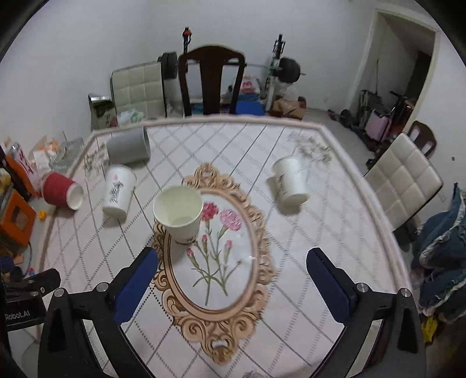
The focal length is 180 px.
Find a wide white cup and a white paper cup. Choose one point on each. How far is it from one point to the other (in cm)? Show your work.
Wide white cup: at (290, 184), depth ≈ 34.6 cm
White paper cup: at (120, 179), depth ≈ 30.6 cm
Difference across the image ≈ 33.8 cm
Depth difference = 34.6 − 30.6 = 4.0 cm
Total distance = √(difference across the image² + depth difference²) = √(33.8² + 4.0²) = 34.0 cm
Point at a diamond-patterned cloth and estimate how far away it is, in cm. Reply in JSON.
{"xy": [89, 246], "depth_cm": 27.3}
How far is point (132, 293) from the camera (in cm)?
7.6
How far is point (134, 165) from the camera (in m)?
0.412
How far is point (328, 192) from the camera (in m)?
0.410
